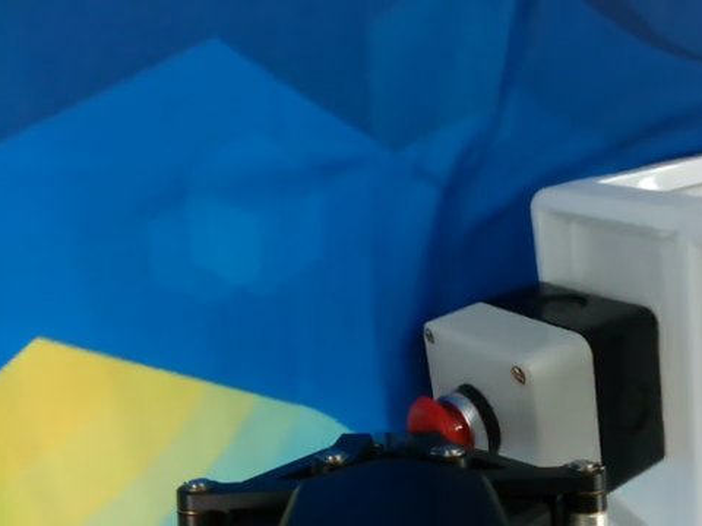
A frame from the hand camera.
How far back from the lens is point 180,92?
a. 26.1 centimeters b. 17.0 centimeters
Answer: a
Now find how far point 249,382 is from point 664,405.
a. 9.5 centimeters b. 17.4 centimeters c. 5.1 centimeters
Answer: b
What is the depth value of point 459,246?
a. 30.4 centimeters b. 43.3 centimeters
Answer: a
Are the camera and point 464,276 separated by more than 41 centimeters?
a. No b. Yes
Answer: a
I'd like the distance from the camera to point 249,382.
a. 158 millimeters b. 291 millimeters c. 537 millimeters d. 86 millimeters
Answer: b
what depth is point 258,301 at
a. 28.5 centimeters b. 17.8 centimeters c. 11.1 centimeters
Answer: a
